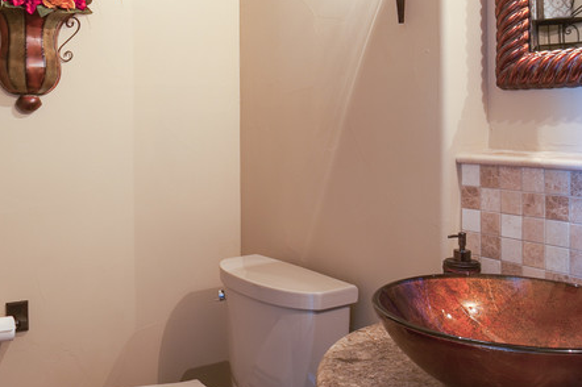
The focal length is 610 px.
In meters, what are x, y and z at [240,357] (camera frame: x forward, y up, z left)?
(1.76, -0.46, 0.15)

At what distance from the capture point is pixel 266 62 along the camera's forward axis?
2062mm

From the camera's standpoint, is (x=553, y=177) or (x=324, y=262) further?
(x=324, y=262)

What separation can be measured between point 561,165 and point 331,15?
81 cm

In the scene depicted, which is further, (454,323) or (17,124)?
(17,124)

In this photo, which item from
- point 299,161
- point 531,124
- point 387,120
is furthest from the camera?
point 299,161

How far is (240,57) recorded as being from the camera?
220 centimetres

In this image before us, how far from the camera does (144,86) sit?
6.52 feet

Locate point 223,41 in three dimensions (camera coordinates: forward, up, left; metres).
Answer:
(2.16, 0.56, 0.25)

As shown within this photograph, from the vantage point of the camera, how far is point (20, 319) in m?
1.79

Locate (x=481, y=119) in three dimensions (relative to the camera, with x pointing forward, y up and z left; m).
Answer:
(1.44, 0.17, -0.42)

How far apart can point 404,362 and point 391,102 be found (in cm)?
71

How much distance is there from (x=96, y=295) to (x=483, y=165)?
4.12 ft

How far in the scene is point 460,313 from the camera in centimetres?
112

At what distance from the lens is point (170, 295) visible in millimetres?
2113

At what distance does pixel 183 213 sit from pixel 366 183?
2.41 ft

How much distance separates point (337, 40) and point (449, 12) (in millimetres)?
415

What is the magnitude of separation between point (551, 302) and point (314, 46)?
104 centimetres

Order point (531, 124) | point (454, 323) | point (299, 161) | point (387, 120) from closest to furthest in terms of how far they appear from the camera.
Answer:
point (454, 323) < point (531, 124) < point (387, 120) < point (299, 161)

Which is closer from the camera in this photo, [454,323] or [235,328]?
[454,323]

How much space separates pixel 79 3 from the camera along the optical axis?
171 centimetres

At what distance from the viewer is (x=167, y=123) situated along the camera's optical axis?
2052 millimetres

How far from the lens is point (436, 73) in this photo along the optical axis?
1.43 metres
